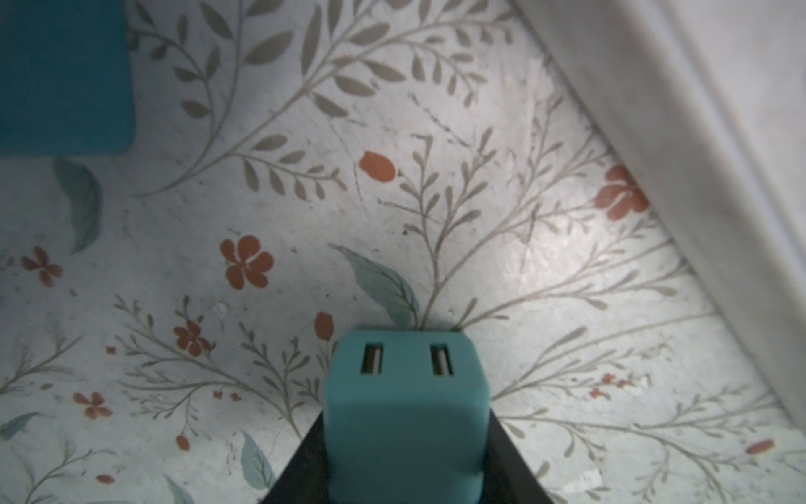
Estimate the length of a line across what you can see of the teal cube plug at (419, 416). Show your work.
True size: about 3.9 cm
Opposite edges: (323, 416), (489, 416)
Size in pixels = 489 - 323 = 166 px
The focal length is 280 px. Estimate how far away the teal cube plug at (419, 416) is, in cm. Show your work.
Distance = focal length * true size / size in pixels = 280 * 3.9 / 166 = 6.6 cm
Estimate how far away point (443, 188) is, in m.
0.07
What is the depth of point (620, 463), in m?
0.10
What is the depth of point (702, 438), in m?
0.10
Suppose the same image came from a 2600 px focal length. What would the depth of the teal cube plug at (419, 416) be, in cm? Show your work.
Distance = focal length * true size / size in pixels = 2600 * 3.9 / 166 = 61.1 cm
